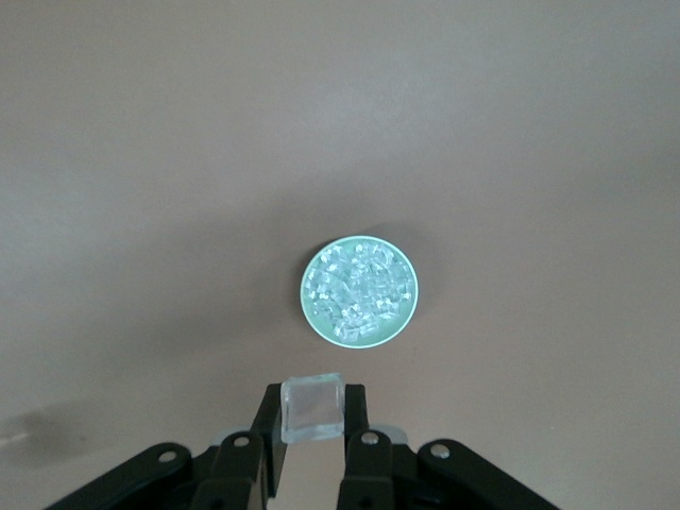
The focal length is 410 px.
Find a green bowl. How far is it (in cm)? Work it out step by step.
Pixel: (390, 328)
Edges: (301, 292), (418, 292)
Span in the image = 418 - 301 = 117 px
Physical span ≈ 13.5 cm
Distance from the camera = focal length × physical span / span in the image = 410 × 13.5 / 117 = 47.3 cm
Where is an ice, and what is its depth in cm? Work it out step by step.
Pixel: (312, 401)
Edges: (311, 376), (313, 438)
Span in the image = √((313 - 311)² + (438 - 376)²) = 62 px
Physical span ≈ 2.2 cm
Distance from the camera = focal length × physical span / span in the image = 410 × 2.2 / 62 = 14.5 cm
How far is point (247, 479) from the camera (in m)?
0.10
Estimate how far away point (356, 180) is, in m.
0.49
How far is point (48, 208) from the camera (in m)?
0.48
